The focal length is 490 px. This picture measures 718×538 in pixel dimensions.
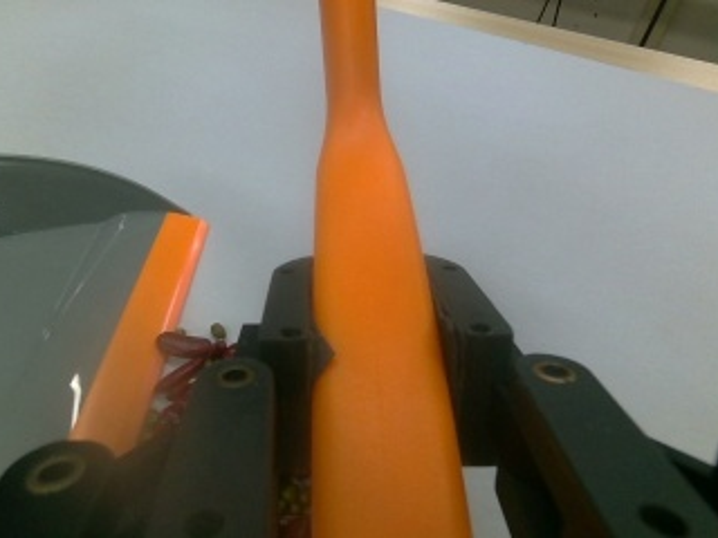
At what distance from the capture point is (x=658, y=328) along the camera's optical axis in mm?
175

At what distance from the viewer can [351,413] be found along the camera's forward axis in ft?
0.250

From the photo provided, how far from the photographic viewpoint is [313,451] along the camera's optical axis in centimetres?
7.6

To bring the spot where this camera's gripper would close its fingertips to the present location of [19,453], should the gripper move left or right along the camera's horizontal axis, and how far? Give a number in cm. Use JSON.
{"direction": "left", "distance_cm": 9.4}

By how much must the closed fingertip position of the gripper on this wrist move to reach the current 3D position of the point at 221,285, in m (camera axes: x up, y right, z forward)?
(0.002, -0.050, 0.060)

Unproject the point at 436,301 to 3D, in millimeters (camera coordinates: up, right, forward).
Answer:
(-6, 14, 94)

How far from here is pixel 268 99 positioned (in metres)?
0.266

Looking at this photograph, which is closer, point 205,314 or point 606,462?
point 606,462

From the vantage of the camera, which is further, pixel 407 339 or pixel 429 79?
pixel 429 79

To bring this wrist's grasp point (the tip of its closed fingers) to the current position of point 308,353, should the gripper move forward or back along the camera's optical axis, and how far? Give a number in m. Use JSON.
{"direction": "back", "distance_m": 0.033}

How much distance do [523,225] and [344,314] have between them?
5.45 inches

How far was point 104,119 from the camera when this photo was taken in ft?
0.797

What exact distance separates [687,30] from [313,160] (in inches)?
52.36

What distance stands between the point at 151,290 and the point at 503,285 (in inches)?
5.02

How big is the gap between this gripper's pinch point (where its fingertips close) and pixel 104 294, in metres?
0.105

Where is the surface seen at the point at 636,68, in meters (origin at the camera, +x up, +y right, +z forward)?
(0.144, 0.198, 0.365)

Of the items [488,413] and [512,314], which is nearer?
[488,413]

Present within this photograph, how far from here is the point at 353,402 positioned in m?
0.078

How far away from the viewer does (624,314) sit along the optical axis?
17.8cm

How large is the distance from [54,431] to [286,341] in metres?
0.093

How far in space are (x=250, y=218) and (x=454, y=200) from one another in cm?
8.8

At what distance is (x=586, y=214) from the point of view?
0.215 metres

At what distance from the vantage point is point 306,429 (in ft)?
0.263

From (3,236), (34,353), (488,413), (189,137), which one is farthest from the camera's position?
(189,137)

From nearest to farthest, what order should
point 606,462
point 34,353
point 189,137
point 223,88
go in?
point 606,462, point 34,353, point 189,137, point 223,88

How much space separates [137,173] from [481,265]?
0.155m

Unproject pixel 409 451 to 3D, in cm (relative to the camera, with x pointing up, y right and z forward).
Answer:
(-2.7, 0.7, 7.2)
